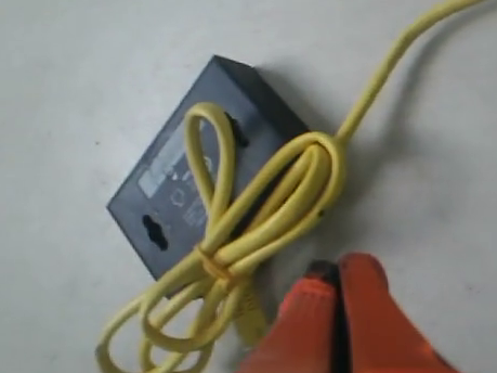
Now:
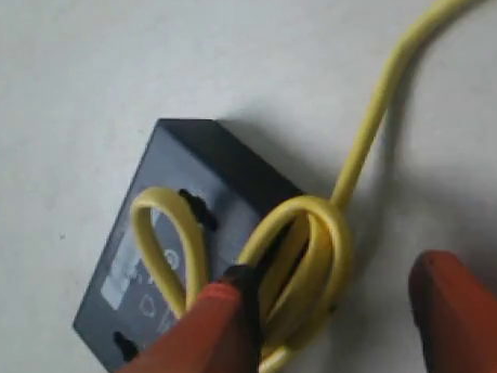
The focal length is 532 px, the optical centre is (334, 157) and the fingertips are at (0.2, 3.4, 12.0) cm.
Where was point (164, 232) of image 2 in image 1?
[207, 141]
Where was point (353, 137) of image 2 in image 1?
[358, 94]
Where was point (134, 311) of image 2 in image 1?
[165, 201]
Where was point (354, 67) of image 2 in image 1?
[370, 44]
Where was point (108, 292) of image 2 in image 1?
[145, 183]
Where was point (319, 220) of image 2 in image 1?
[325, 150]
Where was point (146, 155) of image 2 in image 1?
[199, 80]
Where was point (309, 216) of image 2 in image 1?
[317, 146]
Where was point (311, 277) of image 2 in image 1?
[310, 189]
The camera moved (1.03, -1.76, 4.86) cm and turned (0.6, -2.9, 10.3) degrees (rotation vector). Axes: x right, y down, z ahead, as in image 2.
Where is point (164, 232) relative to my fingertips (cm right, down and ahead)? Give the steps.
Match in image 1: (207, 141)
Lens distortion: small
Corrected for the turn = (207, 141) rotated by (-0.6, 2.9, -10.3) degrees = (235, 167)
Shift in x = 235 − 164 = 71 px
Pixels from centre = 235 − 334 = -99 px
Depth = (focal length × move right − pixels from centre × move ahead) ÷ shift = (532 × 1.03 − (-99) × 4.86) ÷ 71 = (547.96 − (-481.14)) ÷ 71 = 1029.1 ÷ 71 = 14.5 cm
Right of the camera = (x − centre x) × depth ÷ focal length = (164 − 334) × 14.5 ÷ 532 = -4.6 cm
Down from the camera = (y − centre y) × depth ÷ focal length = (232 − 157) × 14.5 ÷ 532 = 2.0 cm
Offset = (right, down, depth) − fingertips = (-4.6, 2.0, 14.5) − (0.2, 3.4, 12.0) = (-4.8, -1.4, 2.5) cm
Between the fingers? no
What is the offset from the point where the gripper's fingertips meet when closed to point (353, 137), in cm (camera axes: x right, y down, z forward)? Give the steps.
Match in image 1: (358, 94)
Lens distortion: small
Corrected for the turn = (358, 94) rotated by (-0.6, 2.9, -10.3) degrees = (374, 94)
Shift in y = 94 − 137 = -43 px
Pixels from centre = 94 − 157 = -63 px
Depth = (focal length × move down − pixels from centre × move ahead) ÷ shift = (532 × (-1.76) − (-63) × 4.86) ÷ (-43) = (-936.32 − (-306.18)) ÷ (-43) = -630.14 ÷ (-43) = 14.7 cm
Right of the camera = (x − centre x) × depth ÷ focal length = (353 − 334) × 14.7 ÷ 532 = 0.5 cm
Down from the camera = (y − centre y) × depth ÷ focal length = (137 − 157) × 14.7 ÷ 532 = -0.6 cm
Offset = (right, down, depth) − fingertips = (0.5, -0.6, 14.7) − (0.2, 3.4, 12.0) = (0.3, -4.0, 2.7) cm
Between the fingers? no
